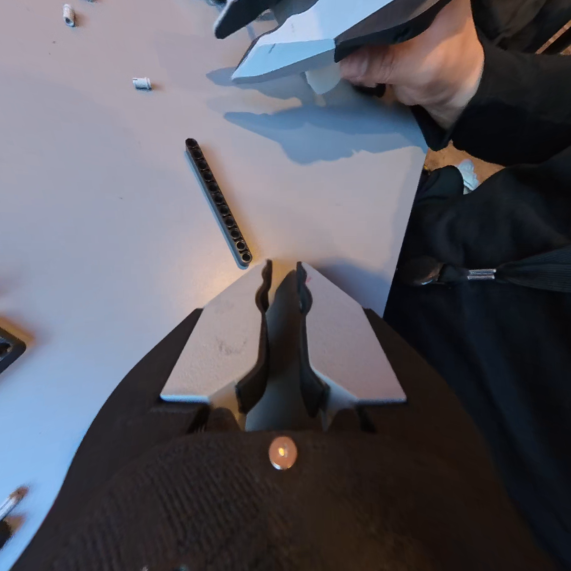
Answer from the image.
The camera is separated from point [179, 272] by 136 millimetres.
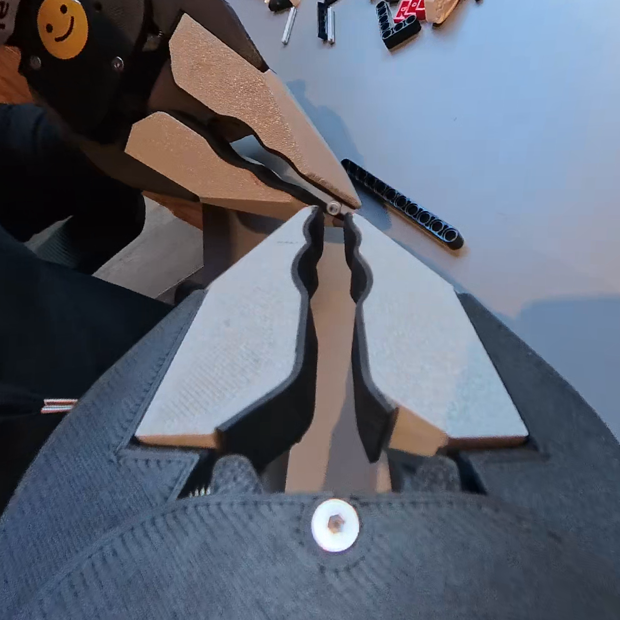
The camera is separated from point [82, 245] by 393 millimetres.
